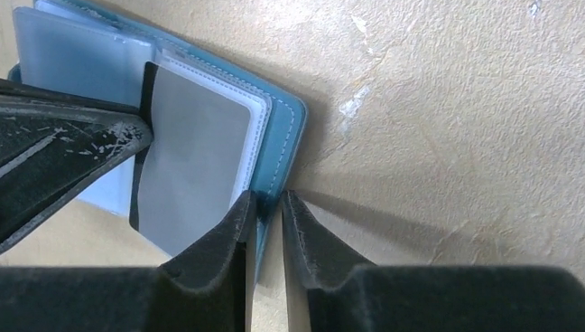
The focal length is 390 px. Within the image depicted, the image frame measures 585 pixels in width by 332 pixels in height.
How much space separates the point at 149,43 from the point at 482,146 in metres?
0.127

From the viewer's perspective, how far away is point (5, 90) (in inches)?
5.49

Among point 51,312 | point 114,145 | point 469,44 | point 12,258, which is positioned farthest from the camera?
point 12,258

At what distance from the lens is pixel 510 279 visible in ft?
0.114

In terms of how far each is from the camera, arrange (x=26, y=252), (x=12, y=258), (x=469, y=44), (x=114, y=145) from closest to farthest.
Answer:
(x=469, y=44) < (x=114, y=145) < (x=26, y=252) < (x=12, y=258)

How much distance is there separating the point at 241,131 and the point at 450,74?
7.2cm

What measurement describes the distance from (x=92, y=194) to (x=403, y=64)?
0.165m

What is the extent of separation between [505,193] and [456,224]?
1.8cm

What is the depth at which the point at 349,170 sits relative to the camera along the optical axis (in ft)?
0.465

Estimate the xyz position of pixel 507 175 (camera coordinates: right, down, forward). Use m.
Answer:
(0.063, 0.003, 0.117)

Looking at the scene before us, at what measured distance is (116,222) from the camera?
0.756 feet

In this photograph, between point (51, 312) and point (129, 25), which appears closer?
point (51, 312)

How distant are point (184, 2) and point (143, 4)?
24 mm

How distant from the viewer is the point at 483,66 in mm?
110

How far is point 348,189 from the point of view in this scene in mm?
145

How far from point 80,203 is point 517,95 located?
9.58 inches

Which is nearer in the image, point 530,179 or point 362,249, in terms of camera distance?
point 530,179

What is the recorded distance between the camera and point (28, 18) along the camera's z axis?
0.168 m

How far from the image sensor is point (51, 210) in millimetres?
148

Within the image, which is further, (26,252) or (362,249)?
(26,252)

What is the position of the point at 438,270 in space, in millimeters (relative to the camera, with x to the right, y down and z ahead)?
(13, 9, 35)

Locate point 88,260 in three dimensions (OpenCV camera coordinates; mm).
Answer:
(-143, 66, 266)

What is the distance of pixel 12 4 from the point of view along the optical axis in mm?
206
